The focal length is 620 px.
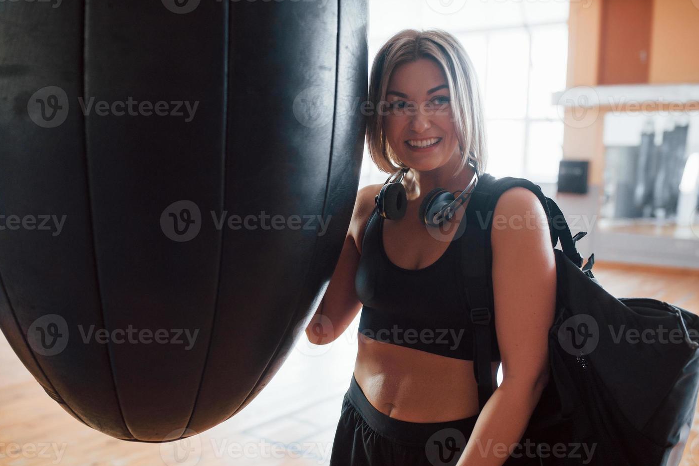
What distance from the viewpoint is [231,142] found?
22.5 inches

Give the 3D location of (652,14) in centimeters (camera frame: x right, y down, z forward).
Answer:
(369, -266, 762)

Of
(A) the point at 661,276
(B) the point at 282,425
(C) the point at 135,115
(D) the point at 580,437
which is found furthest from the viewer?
(A) the point at 661,276

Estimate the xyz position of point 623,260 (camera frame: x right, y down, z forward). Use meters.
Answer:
(3.57, 0.36, 8.13)

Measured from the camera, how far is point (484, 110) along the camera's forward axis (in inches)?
40.3

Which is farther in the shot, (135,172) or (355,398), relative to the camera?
(355,398)

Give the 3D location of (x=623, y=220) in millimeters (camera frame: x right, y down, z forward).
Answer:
(3611, -170, 8210)

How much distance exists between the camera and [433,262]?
0.97 m

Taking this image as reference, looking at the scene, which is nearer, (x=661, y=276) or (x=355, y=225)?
(x=355, y=225)

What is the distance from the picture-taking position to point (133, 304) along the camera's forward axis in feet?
1.94

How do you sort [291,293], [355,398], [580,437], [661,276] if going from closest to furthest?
[291,293]
[580,437]
[355,398]
[661,276]

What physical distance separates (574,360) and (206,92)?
1.93 ft

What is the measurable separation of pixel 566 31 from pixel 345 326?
8.83 meters

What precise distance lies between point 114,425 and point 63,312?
0.54 feet

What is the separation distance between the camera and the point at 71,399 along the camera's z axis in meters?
0.67

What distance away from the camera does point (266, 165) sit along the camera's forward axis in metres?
0.59

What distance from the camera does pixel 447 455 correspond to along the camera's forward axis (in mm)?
975

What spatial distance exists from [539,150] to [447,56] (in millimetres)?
8906

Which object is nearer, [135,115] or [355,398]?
[135,115]

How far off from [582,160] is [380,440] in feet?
25.8

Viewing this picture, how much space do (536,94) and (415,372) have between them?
8935 mm

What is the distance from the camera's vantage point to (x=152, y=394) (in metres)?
0.65

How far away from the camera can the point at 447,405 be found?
0.98 m
